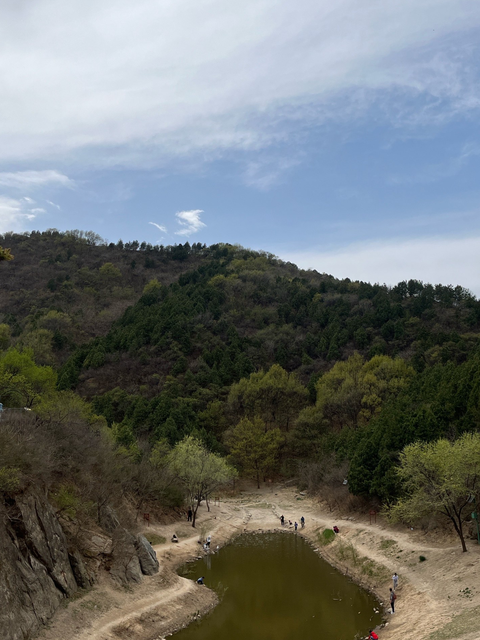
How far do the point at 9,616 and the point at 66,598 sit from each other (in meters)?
5.41

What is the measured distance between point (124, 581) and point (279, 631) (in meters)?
9.45

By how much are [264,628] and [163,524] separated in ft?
72.3

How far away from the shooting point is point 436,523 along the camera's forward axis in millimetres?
42115

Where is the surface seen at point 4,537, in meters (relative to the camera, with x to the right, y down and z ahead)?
(-10.29, 9.58, 24.76)

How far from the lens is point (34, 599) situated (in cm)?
2511

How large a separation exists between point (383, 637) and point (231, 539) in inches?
1120

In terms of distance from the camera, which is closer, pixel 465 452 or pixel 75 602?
pixel 75 602

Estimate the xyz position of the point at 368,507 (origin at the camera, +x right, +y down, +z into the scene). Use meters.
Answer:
(13.01, 19.09, 54.79)

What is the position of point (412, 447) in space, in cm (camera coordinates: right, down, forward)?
(1258, 937, 3935)

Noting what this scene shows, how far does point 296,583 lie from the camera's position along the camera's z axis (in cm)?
3861

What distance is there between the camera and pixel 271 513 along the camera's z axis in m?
63.9

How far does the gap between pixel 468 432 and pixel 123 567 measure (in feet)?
93.2

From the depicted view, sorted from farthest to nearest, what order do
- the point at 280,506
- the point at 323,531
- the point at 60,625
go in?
the point at 280,506 → the point at 323,531 → the point at 60,625

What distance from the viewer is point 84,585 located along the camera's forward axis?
29.8 meters

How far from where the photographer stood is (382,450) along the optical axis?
5258cm

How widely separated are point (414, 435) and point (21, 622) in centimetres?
3780

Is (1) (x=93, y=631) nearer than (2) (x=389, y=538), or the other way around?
(1) (x=93, y=631)

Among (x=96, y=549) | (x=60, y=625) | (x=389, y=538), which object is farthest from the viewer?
(x=389, y=538)

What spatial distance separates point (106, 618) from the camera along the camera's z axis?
28166 millimetres

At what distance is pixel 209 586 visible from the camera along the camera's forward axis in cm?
3815

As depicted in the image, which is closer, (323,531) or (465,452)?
(465,452)

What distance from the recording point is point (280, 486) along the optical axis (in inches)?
3105
